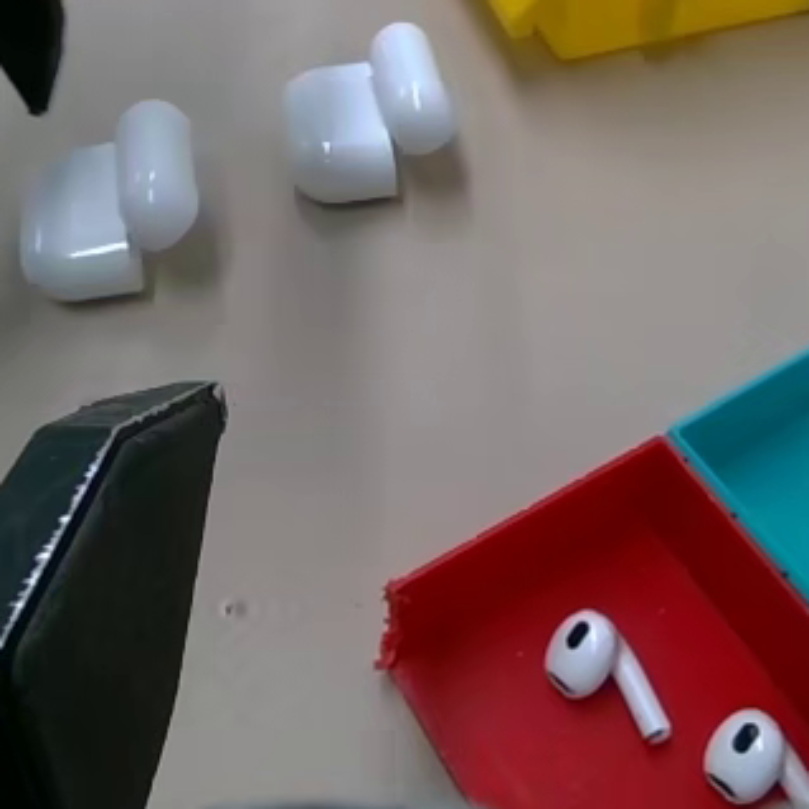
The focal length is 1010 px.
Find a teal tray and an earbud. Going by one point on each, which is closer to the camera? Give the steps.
Teal tray: pixel (762, 447), depth ≈ 24.1 cm
Earbud: pixel (587, 655), depth ≈ 20.2 cm
Depths: 20.2 < 24.1
Closer: earbud
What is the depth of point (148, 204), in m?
0.259
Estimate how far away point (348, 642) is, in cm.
21.4
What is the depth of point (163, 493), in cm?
8.2
